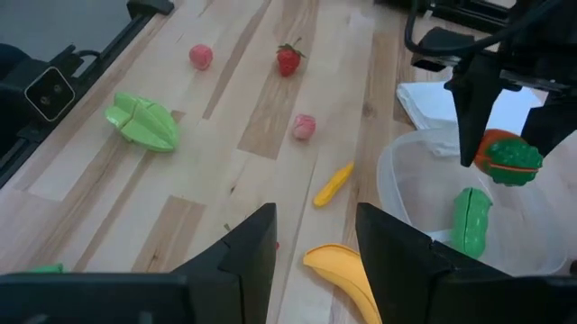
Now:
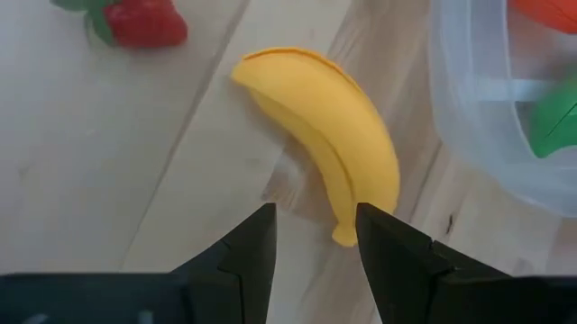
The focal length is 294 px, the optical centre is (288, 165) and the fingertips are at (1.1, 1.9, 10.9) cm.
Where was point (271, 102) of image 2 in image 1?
[326, 271]
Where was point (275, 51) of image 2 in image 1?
[322, 247]
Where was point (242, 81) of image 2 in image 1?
[308, 264]
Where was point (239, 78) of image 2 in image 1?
[306, 263]
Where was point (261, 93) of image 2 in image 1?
[320, 268]
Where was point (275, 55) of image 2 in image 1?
[323, 248]
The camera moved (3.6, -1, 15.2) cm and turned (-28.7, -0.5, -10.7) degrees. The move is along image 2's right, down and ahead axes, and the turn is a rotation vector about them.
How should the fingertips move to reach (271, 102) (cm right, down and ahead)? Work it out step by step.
In image 1: (326, 271)
Lens distortion: small
Corrected for the turn = (326, 271) rotated by (28.7, 0.5, 10.7) degrees = (321, 125)
Disparity in x = 321 - 271 = 50 px
Pixels from centre = 321 - 288 = 33 px
Depth = (focal length * move right - pixels from centre * move ahead) / disparity = (294 * 3.6 - 33 * 15.2) / 50 = (1058.4 - 501.6) / 50 = 556.8 / 50 = 11.1 cm
Right of the camera = (x - centre x) * depth / focal length = (271 - 288) * 11.1 / 294 = -0.6 cm
Down from the camera = (y - centre y) * depth / focal length = (102 - 165) * 11.1 / 294 = -2.4 cm
From the fingertips = (right, down, depth) - fingertips = (-0.6, -2.4, 11.1) - (1.1, 1.9, 10.9) = (-1.7, -4.3, 0.2) cm
If I closed now, would that point be between the fingertips? no
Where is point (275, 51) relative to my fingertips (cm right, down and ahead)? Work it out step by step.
In image 1: (322, 247)
Lens distortion: small
Corrected for the turn = (322, 247) rotated by (28.7, 0.5, 10.7) degrees = (322, 103)
Disparity in y = 103 - 51 = 52 px
Pixels from centre = 103 - 165 = -62 px
Depth = (focal length * move down - pixels from centre * move ahead) / disparity = (294 * (-1) - (-62) * 15.2) / 52 = (-294 - (-942.4)) / 52 = 648.4 / 52 = 12.5 cm
Right of the camera = (x - centre x) * depth / focal length = (275 - 288) * 12.5 / 294 = -0.6 cm
Down from the camera = (y - centre y) * depth / focal length = (51 - 165) * 12.5 / 294 = -4.8 cm
From the fingertips = (right, down, depth) - fingertips = (-0.6, -4.8, 12.5) - (1.1, 1.9, 10.9) = (-1.7, -6.7, 1.6) cm
If I closed now, would that point be between the fingertips? no
